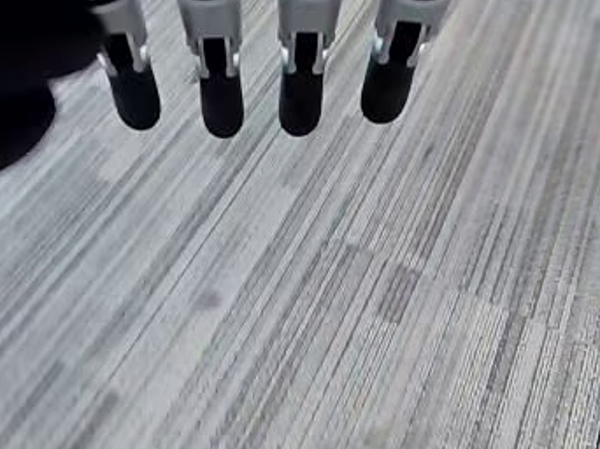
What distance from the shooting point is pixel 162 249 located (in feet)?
2.072

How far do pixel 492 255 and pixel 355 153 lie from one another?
213 mm

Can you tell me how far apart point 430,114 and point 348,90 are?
0.385ft

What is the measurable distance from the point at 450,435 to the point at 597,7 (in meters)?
0.711

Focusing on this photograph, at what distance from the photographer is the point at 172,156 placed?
70.6cm

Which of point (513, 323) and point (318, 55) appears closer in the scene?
point (318, 55)

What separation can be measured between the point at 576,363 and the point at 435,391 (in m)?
0.142

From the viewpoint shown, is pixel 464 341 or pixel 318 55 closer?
pixel 318 55

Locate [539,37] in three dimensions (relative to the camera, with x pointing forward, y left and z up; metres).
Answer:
(0.825, -0.352, 0.275)

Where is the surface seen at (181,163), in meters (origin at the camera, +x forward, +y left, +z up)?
(0.699, 0.151, 0.077)

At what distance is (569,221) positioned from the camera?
2.110ft

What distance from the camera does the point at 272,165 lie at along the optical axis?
70.0 centimetres

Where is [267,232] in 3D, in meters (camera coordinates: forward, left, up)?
(0.644, 0.038, -0.010)

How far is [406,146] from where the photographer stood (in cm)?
71.6

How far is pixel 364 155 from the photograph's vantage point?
70.8 cm

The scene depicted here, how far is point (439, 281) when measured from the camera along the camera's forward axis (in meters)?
0.601

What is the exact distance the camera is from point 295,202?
0.669 m

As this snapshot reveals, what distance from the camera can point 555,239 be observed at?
2.065ft

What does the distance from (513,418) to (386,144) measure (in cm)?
36.2

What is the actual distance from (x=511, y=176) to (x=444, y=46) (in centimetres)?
24.3
